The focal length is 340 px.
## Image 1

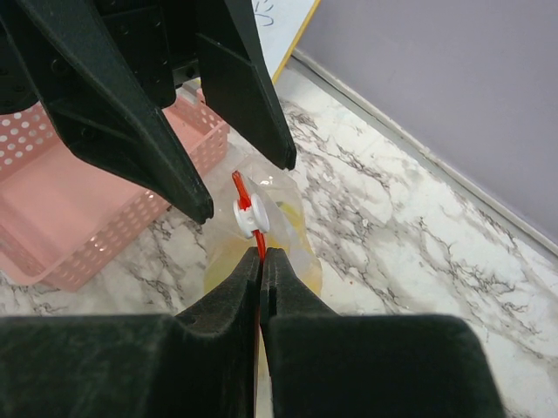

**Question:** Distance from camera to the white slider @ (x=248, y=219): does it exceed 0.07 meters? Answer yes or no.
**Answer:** Yes

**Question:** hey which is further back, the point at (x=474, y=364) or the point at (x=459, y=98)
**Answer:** The point at (x=459, y=98) is farther.

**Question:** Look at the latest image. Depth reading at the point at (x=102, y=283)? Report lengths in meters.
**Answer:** It's about 0.403 meters away.

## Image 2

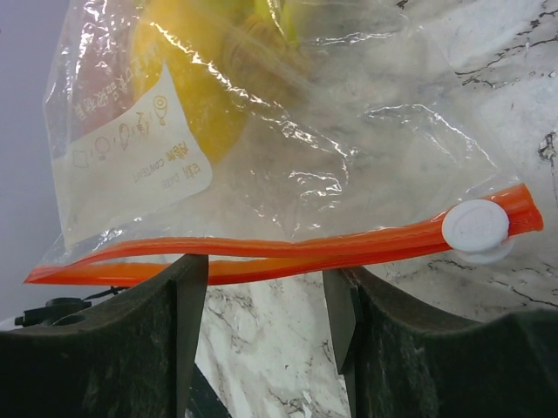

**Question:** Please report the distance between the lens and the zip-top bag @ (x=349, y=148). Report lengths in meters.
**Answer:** That's 0.187 meters.

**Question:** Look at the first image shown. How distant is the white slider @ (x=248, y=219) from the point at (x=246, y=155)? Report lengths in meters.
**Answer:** Looks like 0.375 meters.

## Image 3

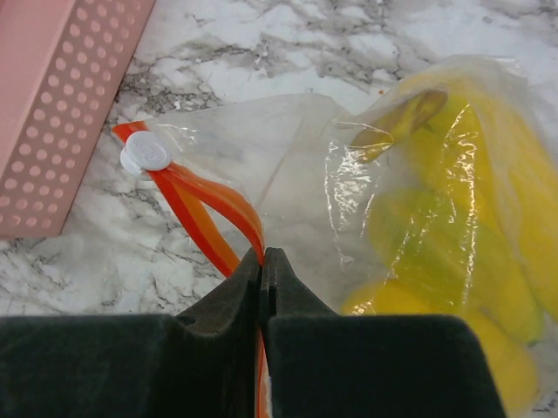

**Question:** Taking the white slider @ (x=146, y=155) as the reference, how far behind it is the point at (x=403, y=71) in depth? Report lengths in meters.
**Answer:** Around 0.160 meters, I think.

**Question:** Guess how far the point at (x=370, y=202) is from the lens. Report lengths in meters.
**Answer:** Estimated at 0.273 meters.

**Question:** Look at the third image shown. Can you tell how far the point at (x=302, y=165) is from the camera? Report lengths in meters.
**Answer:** I'd estimate 0.292 meters.

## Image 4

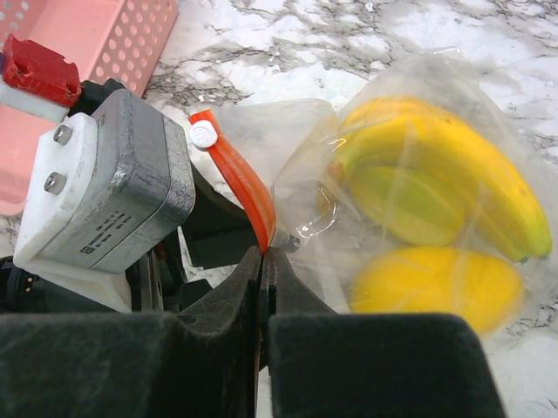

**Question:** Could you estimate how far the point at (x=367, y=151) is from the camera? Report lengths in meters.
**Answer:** About 0.292 meters.

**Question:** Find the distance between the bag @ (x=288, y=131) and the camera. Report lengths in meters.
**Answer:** 0.347 meters from the camera.

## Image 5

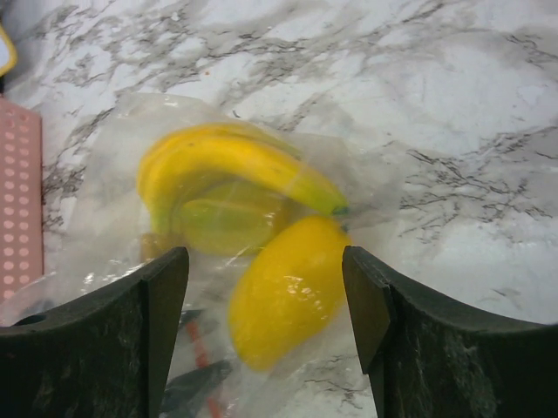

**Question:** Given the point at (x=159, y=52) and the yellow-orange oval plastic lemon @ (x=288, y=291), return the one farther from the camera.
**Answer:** The point at (x=159, y=52) lies farther out.

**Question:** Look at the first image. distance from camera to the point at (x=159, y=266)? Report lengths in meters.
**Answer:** Approximately 0.419 meters.

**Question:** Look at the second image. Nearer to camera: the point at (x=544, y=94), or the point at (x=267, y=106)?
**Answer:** The closer one is the point at (x=544, y=94).

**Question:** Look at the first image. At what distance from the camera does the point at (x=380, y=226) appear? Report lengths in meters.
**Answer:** It's about 0.471 meters away.

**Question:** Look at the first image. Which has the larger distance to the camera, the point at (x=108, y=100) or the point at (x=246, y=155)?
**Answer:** That would be the point at (x=246, y=155).

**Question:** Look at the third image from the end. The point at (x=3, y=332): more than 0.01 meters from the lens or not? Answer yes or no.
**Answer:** Yes

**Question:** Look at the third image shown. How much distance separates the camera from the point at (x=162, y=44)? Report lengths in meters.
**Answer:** I'd estimate 0.339 meters.

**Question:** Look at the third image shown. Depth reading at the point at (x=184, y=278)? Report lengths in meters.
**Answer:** The point at (x=184, y=278) sits about 0.303 meters away.

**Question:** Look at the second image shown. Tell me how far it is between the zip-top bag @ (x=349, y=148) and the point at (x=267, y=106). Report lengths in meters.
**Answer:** Best guess: 0.061 meters.

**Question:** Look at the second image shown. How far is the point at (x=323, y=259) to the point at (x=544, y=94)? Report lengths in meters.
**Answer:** Estimated: 0.094 meters.

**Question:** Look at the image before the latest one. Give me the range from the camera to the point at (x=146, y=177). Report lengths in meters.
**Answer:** The depth is 0.089 meters.

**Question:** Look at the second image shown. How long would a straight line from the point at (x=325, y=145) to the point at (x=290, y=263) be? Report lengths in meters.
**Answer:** Around 0.092 meters.

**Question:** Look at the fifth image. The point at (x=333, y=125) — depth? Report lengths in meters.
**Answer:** Maybe 0.281 meters.

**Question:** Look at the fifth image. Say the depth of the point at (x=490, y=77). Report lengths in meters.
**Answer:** 0.241 meters, roughly.

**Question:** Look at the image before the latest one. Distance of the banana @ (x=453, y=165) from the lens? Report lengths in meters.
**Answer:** Close to 0.255 meters.

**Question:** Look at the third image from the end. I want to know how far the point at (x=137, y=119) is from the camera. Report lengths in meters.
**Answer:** 0.334 meters.

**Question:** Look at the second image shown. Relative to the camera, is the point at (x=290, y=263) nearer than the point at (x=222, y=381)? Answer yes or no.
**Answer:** Yes

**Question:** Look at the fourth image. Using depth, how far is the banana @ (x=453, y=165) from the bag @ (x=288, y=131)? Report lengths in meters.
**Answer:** 0.160 meters

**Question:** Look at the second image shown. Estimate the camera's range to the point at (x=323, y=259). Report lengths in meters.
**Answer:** 0.122 meters from the camera.

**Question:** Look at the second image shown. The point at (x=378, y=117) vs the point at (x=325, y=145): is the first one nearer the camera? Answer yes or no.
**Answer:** Yes

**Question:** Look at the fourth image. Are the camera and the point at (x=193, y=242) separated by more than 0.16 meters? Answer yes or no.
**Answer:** Yes

